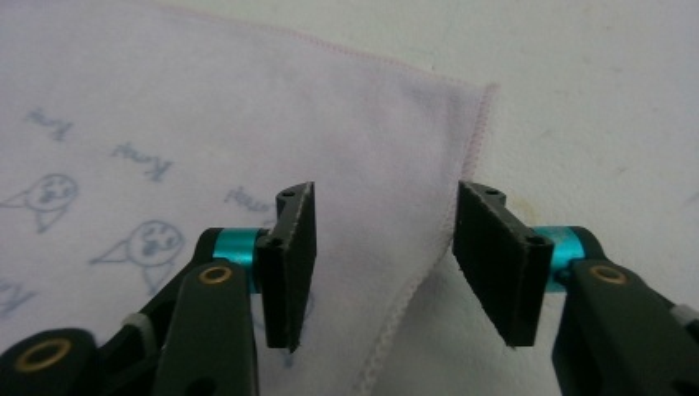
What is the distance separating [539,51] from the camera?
150 millimetres

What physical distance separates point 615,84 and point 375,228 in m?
0.112

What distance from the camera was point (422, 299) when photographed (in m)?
0.111

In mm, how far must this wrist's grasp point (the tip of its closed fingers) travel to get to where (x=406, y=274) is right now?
21

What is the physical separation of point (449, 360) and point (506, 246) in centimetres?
5.0

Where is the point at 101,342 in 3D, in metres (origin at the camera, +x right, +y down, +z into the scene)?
(-0.067, 0.039, 0.097)

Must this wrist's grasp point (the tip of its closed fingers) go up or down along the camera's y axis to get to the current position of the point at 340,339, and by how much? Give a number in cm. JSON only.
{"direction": "down", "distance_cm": 3.6}

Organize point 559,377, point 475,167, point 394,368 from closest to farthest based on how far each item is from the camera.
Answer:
point 559,377
point 394,368
point 475,167

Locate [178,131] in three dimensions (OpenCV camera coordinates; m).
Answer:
(-0.071, -0.028, 0.149)

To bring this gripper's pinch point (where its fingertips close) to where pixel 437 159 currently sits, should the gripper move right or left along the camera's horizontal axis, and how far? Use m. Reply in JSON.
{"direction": "right", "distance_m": 0.024}

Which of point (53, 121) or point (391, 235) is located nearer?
point (391, 235)

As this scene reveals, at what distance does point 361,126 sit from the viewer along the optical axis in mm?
141

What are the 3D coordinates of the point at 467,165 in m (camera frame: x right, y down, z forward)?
(0.043, -0.011, 0.130)

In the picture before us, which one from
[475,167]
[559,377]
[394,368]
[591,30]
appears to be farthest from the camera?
[591,30]

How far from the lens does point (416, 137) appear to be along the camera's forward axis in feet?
0.449

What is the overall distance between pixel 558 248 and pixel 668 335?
23mm

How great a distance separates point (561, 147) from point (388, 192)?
6.5cm

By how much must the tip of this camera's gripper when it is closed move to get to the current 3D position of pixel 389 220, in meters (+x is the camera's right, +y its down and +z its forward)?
(0.005, 0.001, 0.011)

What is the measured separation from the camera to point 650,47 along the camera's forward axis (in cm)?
14.6

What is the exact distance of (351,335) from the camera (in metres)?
0.108

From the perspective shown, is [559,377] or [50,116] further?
[50,116]

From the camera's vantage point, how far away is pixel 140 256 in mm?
118

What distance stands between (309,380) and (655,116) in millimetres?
153

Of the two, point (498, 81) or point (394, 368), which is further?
point (498, 81)

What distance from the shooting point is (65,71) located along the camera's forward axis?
173 millimetres

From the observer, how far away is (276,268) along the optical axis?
0.071 metres

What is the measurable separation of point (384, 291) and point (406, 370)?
2.3cm
